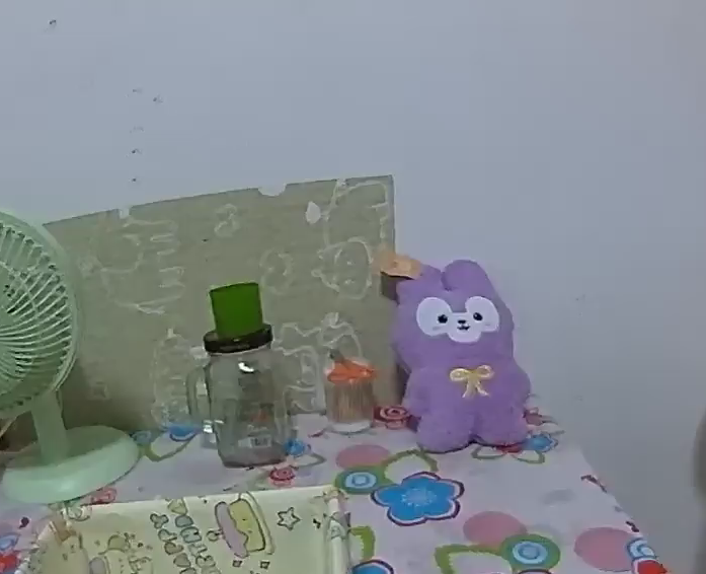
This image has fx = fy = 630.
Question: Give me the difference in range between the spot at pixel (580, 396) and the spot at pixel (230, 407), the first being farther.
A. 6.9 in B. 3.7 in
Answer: A

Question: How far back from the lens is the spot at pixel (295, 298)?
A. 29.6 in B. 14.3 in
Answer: A

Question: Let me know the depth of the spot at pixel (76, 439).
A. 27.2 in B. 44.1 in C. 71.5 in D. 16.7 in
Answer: A

